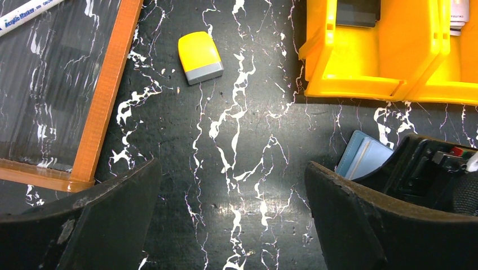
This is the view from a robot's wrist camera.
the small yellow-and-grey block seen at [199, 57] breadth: 4.2 cm
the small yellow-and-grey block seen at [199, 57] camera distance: 27.1 cm
